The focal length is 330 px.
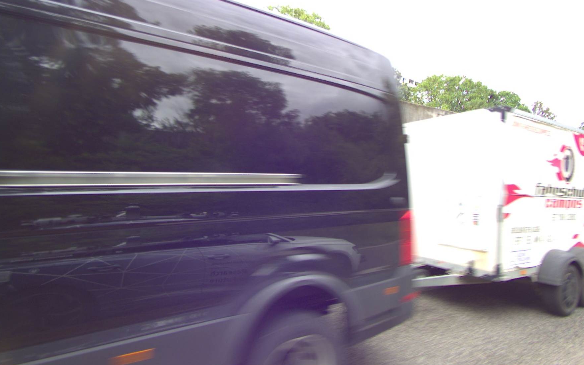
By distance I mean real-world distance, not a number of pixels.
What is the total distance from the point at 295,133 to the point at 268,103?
25cm

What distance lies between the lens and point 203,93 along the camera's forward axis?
171cm

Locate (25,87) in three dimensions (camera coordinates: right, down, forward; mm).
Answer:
(-1129, -385, 1370)

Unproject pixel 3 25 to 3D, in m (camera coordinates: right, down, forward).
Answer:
(-1.20, -0.62, 1.35)

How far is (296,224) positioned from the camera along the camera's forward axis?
2108 millimetres

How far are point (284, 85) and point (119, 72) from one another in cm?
93

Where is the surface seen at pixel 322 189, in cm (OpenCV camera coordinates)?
(20, 5, 214)

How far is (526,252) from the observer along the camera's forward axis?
407 centimetres

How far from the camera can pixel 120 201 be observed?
149 centimetres

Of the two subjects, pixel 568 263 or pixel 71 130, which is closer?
pixel 71 130

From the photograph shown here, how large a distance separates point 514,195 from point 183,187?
4231 mm

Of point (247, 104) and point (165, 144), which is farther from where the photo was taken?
point (247, 104)

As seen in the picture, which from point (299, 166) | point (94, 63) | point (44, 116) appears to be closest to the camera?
point (44, 116)

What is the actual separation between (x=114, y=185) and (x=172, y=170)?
0.92 feet

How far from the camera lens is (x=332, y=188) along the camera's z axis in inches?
83.7

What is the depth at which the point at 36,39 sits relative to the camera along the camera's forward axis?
4.61 ft

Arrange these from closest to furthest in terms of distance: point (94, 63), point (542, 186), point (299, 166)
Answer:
point (94, 63)
point (299, 166)
point (542, 186)

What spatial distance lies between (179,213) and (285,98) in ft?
3.04

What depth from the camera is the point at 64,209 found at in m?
1.37

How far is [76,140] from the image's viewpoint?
57.0 inches

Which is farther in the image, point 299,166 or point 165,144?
point 299,166

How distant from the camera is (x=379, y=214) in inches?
95.2

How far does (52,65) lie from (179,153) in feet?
2.12
